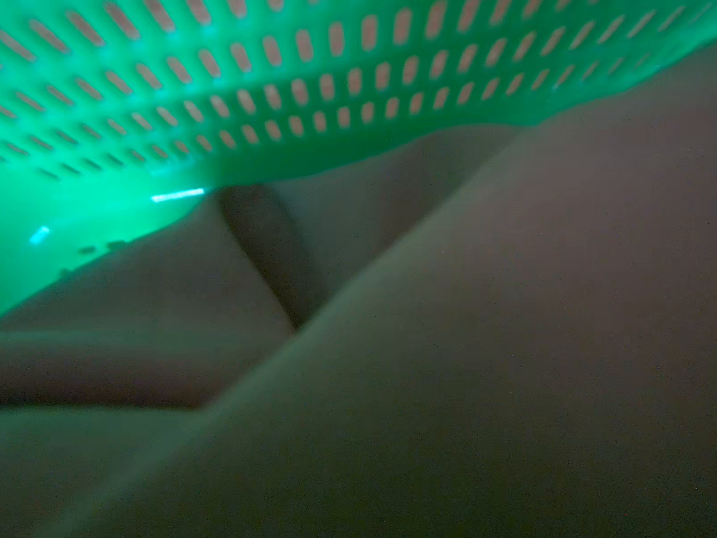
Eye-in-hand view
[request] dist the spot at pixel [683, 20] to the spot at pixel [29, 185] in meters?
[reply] 0.233 m
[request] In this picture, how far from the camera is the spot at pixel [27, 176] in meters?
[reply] 0.109 m
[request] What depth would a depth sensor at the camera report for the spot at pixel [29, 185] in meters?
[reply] 0.111 m
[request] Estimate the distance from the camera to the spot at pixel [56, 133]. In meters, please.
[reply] 0.098 m
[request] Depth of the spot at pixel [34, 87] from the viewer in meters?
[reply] 0.084 m
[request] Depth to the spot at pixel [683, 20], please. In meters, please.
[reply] 0.096 m
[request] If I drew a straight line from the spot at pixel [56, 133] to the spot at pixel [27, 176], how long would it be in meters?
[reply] 0.027 m
